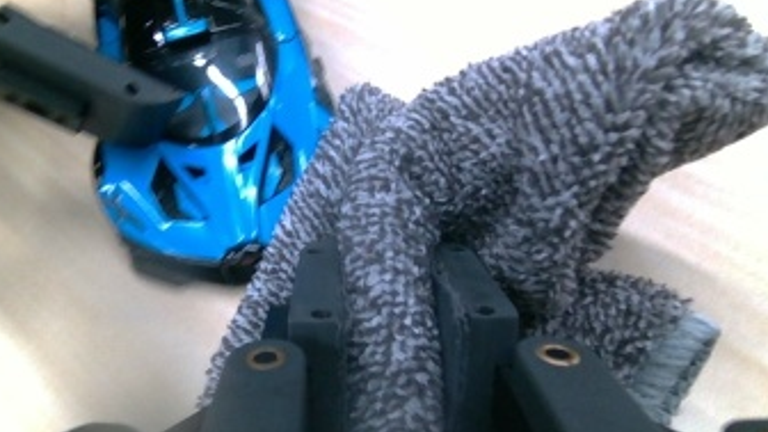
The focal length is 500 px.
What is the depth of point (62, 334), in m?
0.137
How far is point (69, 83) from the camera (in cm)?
11.7
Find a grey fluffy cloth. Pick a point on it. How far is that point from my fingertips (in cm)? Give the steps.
Where the fingertips would meet: pixel (376, 277), depth ≈ 11.2 cm
Grey fluffy cloth: pixel (508, 165), depth ≈ 7.8 cm
Forward = object depth - fingertip depth = 7.8 - 11.2 = -3.4 cm
Right of the fingertips ≈ 1.8 cm
Down from the fingertips ≈ -2.0 cm
Straight-line distance = sqrt(forward^2 + right^2 + down^2) = sqrt((-3.4)^2 + 1.8^2 + (-2.0)^2) = 4.3 cm
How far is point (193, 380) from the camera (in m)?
0.126
